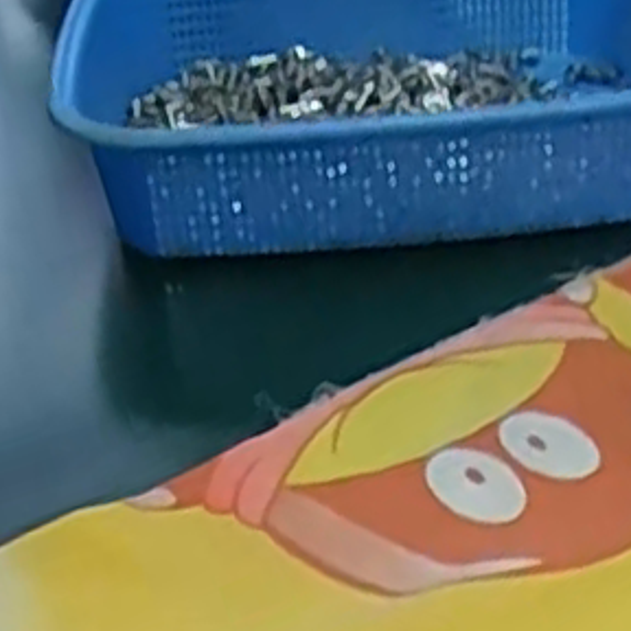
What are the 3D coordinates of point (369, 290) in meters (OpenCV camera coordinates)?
(0.024, -0.011, 0.588)

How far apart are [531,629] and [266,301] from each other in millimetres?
247

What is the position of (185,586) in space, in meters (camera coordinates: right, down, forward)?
(-0.040, 0.084, 0.411)

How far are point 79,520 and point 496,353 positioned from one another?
16.7cm

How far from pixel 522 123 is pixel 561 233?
58 millimetres

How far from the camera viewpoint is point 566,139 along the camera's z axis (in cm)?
52.2

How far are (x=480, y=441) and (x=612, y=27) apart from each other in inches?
11.05

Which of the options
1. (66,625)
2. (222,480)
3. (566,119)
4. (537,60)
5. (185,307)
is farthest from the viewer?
(537,60)

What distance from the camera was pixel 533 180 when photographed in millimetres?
537

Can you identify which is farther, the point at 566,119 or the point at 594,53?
the point at 594,53

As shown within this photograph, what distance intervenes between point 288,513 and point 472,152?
0.562 ft

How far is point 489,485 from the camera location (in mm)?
441

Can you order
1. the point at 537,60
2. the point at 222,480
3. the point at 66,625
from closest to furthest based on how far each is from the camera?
the point at 66,625 → the point at 222,480 → the point at 537,60

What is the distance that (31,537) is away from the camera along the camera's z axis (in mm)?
433

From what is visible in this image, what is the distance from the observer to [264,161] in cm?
52.2

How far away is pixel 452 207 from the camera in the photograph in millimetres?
547

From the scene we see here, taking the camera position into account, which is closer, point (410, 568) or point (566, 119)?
point (410, 568)

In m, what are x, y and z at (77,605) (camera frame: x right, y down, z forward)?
(-0.073, 0.089, 0.407)

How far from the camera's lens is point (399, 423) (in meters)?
0.47

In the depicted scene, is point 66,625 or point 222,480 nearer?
point 66,625

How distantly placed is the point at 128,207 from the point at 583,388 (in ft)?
0.68

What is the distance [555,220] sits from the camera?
551mm

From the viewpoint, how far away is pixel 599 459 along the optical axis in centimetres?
44.8
